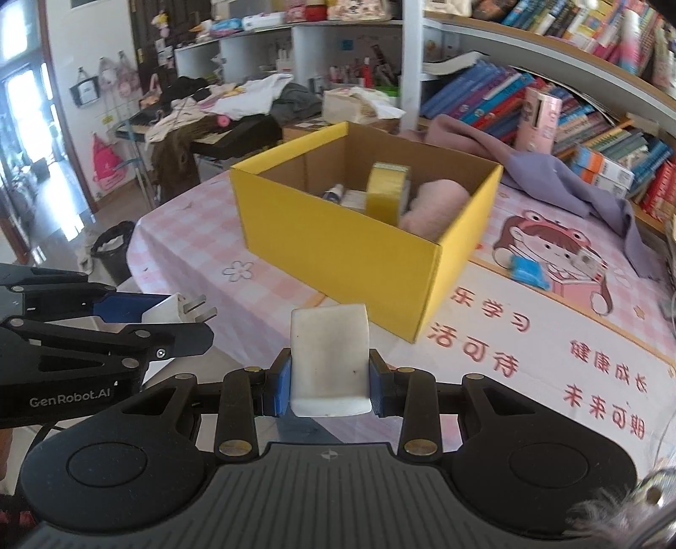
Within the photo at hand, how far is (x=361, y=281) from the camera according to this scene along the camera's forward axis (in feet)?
0.94

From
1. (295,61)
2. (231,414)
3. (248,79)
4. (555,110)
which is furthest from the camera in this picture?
(248,79)

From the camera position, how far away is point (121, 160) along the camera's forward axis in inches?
78.67

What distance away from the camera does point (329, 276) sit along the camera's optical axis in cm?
31.5

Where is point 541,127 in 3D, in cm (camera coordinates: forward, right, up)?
(48.0, 44.0, 31.8)

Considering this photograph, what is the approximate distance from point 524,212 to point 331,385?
51.7 cm

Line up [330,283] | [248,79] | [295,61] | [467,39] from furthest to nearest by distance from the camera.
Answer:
[248,79], [295,61], [467,39], [330,283]

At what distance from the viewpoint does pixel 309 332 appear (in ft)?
0.47

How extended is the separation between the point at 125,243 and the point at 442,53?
1.44 metres

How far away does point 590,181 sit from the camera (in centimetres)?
48.3

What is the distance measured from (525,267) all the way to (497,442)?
36.7cm

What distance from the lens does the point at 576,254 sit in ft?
1.28

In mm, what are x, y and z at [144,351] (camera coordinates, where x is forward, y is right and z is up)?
(123, -83, -31)

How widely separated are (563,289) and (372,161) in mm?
332

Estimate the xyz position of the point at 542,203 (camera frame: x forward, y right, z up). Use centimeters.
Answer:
(49.9, 42.0, 15.4)

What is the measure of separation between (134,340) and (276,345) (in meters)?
0.21

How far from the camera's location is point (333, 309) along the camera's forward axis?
14.8cm

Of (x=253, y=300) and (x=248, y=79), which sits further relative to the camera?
(x=248, y=79)

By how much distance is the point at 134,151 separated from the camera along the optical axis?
1004 mm

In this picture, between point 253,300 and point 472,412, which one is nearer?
point 472,412

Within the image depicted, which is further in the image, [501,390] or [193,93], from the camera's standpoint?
[193,93]

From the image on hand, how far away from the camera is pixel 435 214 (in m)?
0.34

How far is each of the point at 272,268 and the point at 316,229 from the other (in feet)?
0.37
